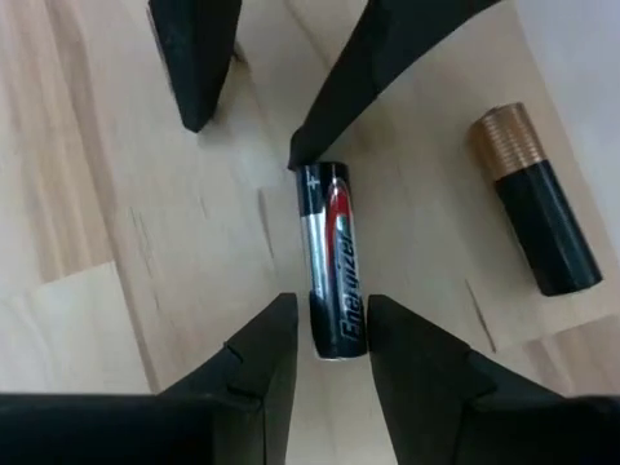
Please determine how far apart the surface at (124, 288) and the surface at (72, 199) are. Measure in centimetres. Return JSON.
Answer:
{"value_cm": 3.1}
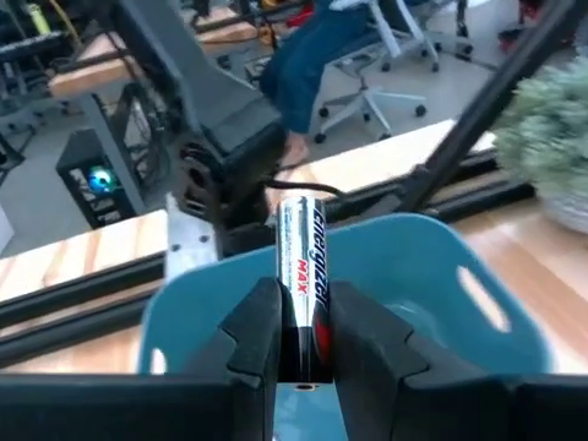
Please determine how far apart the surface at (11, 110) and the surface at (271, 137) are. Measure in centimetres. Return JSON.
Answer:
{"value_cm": 470.5}
